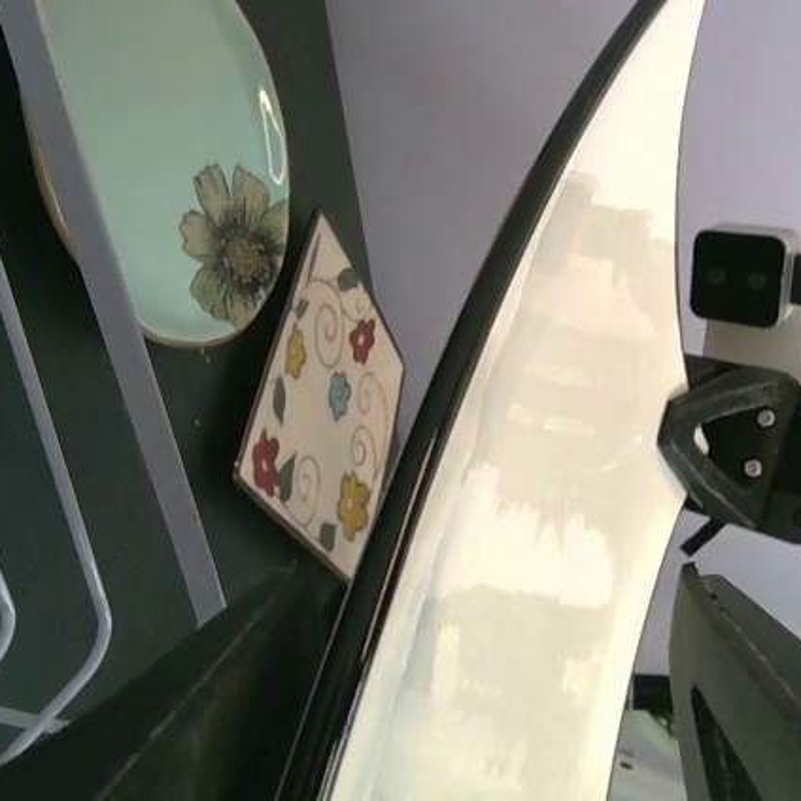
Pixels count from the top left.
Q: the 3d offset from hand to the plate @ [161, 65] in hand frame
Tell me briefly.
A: 0.167 m to the left, 0.043 m up and 0.309 m forward, gripper frame.
